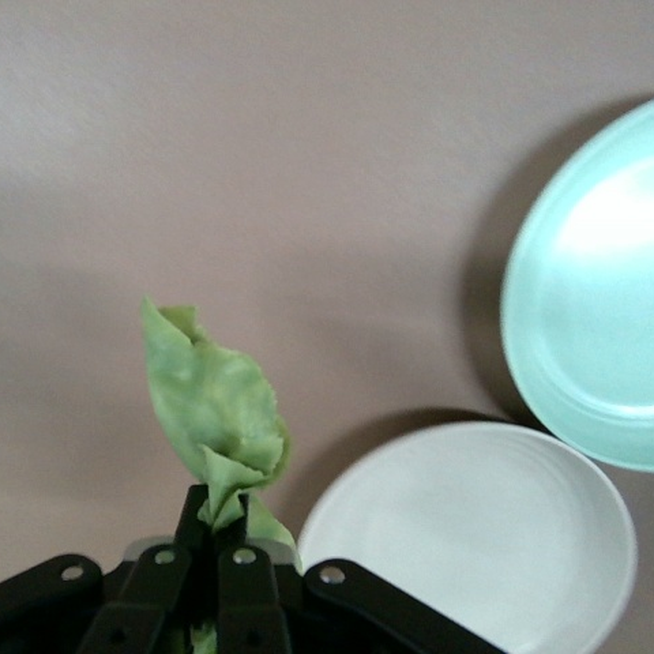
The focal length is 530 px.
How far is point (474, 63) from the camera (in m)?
0.260
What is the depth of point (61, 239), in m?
0.283
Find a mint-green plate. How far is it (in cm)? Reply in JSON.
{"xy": [593, 279], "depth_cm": 28.0}
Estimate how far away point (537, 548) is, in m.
0.324
